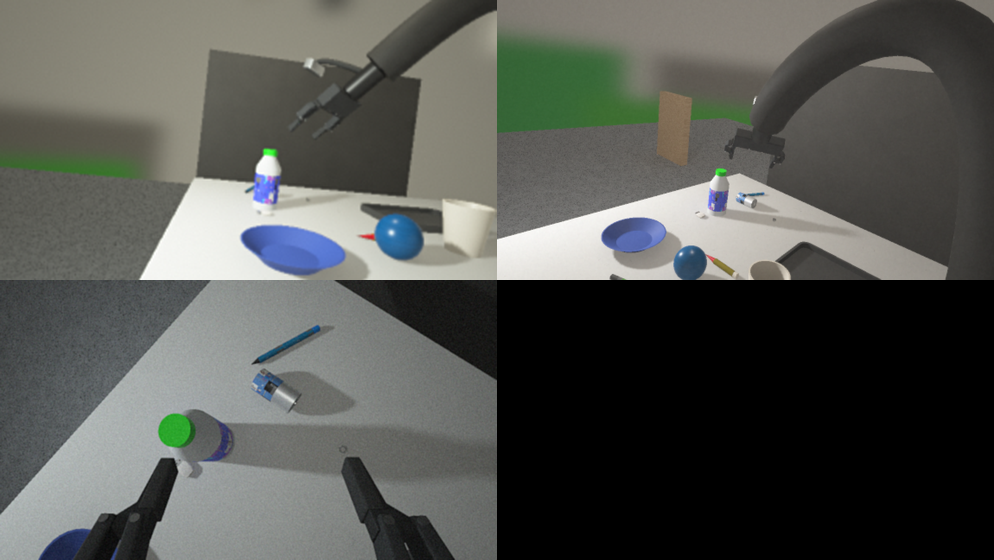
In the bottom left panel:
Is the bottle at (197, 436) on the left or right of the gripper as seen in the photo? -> left
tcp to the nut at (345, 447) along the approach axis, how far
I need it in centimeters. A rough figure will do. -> about 13 cm
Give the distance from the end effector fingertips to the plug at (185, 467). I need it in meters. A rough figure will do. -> about 0.21 m
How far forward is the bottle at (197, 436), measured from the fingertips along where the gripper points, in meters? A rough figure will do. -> about 0.07 m
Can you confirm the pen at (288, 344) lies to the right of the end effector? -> yes
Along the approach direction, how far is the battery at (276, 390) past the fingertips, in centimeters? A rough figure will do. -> about 17 cm
